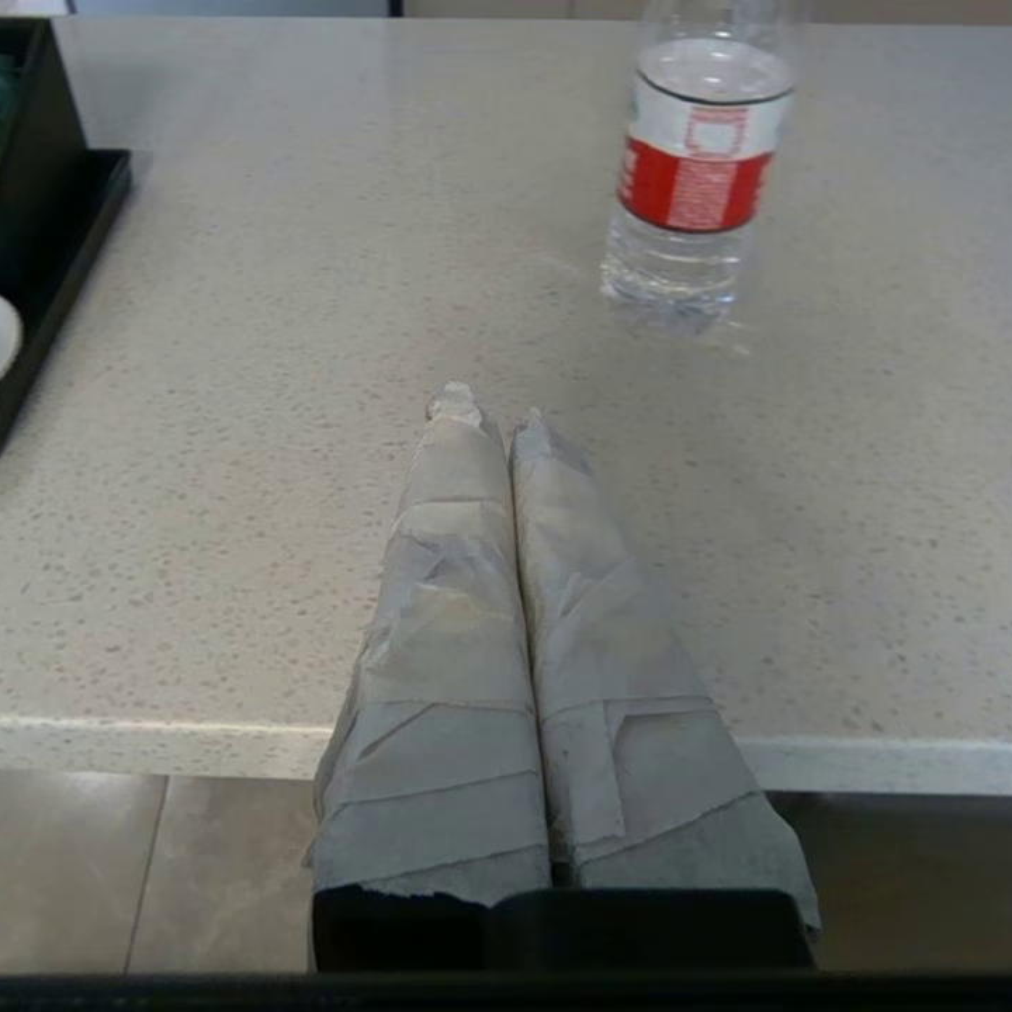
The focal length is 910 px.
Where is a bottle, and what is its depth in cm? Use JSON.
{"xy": [720, 44], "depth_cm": 35.5}
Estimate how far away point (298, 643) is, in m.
0.333
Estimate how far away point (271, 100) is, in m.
0.583
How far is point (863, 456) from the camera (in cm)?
39.3
